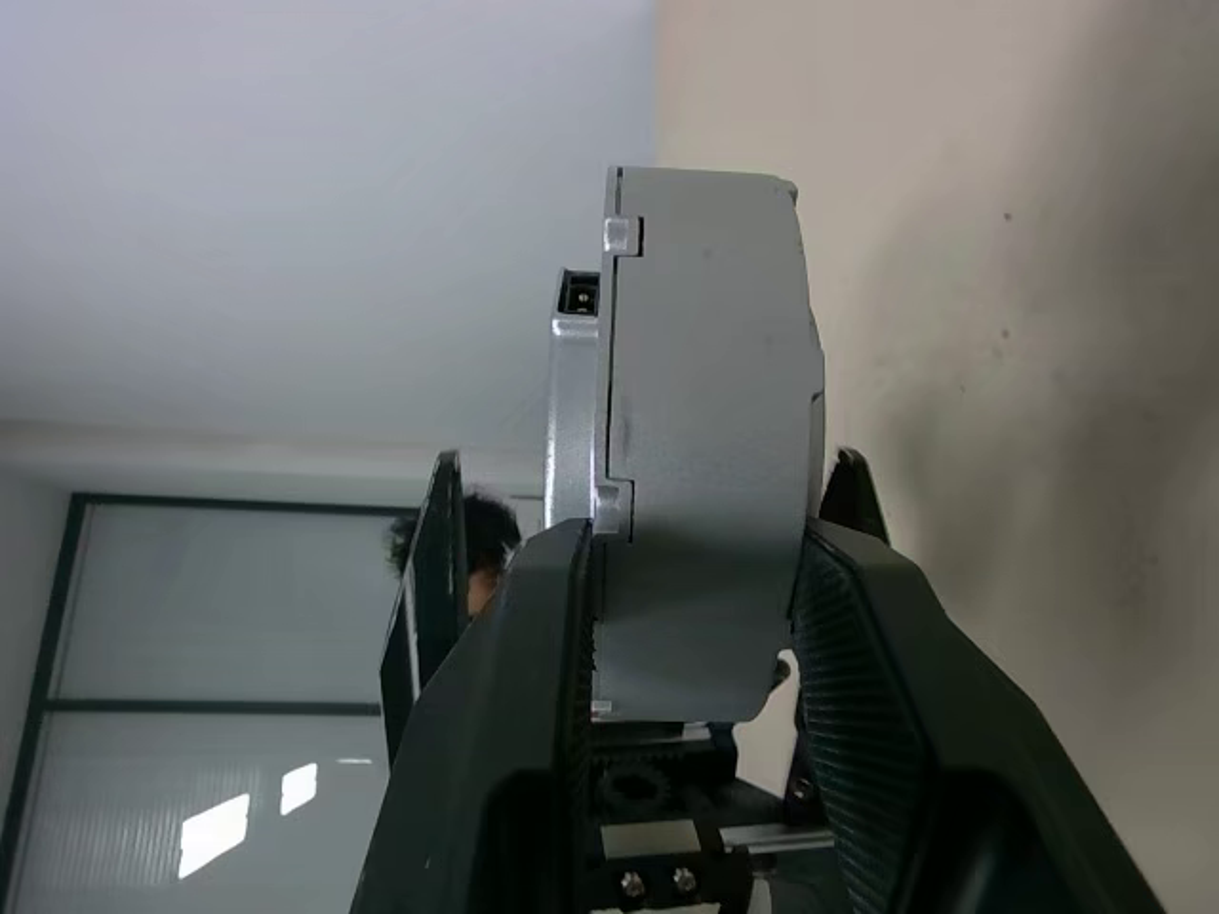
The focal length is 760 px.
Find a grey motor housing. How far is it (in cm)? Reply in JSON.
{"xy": [688, 362], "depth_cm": 9.5}
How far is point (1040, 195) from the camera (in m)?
0.181
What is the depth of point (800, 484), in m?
0.091
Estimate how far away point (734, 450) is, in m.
0.092
